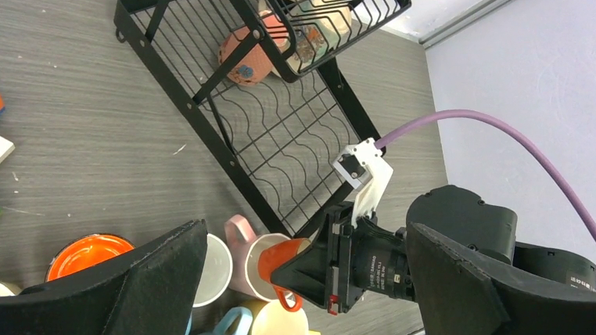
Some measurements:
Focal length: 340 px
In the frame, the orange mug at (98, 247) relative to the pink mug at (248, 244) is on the left.
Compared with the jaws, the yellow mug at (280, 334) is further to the left in the image.
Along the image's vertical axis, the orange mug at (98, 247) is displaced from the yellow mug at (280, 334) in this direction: up.
